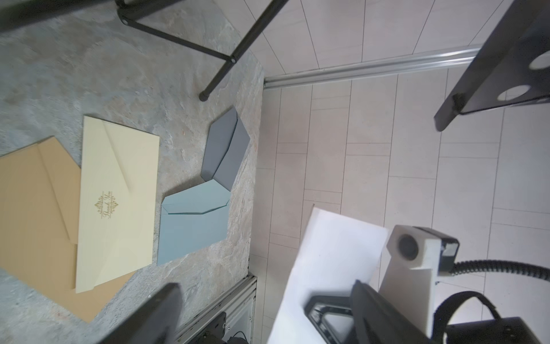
Question: Which way is the teal envelope from the gripper, left or right? Reply in plain English.
Answer: In this image, the teal envelope sits on the gripper's left.

Question: How far past the fingertips, in the pointing direction, is the teal envelope? A rough figure will do. Reply in plain English.
Answer: The approach-axis offset between the TCP and the teal envelope is 31 centimeters.

